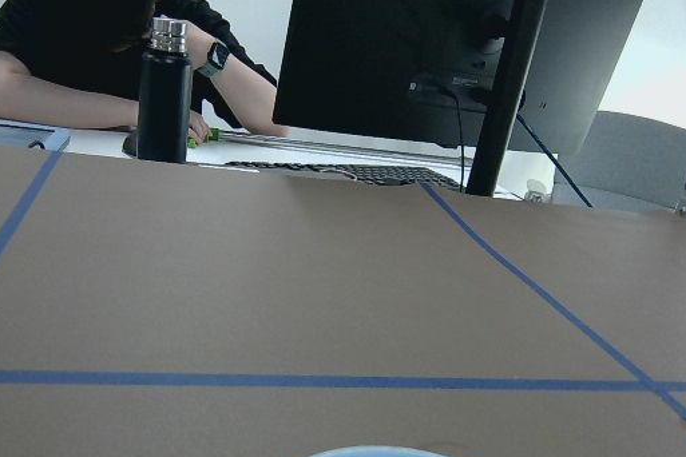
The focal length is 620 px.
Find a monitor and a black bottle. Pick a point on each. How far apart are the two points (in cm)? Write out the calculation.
Monitor: pixel (391, 56), depth ≈ 77.4 cm
Black bottle: pixel (166, 68), depth ≈ 82.4 cm
Gap in the image plane ≈ 29.4 cm
Depth gap = 82.4 - 77.4 = 5.0 cm
Distance = √(gap in the image plane² + depth gap²) = √(29.4² + 5.0²) = 29.8 cm
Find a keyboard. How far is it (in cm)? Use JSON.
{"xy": [397, 173], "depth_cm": 115.6}
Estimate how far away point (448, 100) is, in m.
0.832
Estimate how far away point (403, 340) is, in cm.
38.1
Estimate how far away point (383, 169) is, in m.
1.156
